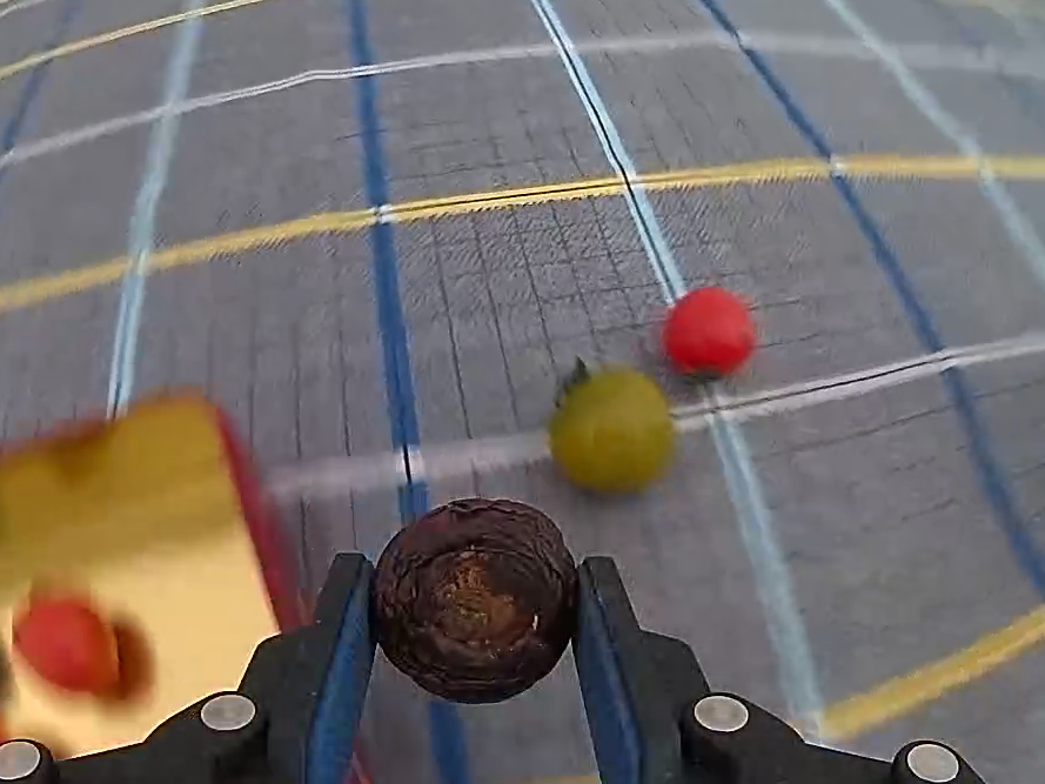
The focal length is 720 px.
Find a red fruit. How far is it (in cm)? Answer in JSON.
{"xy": [707, 329], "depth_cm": 22.4}
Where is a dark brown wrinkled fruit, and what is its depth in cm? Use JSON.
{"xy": [475, 615], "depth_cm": 10.6}
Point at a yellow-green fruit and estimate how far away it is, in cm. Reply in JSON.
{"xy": [609, 427], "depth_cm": 19.9}
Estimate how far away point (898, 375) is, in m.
0.24
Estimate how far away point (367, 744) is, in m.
0.18
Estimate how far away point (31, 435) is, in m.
0.23
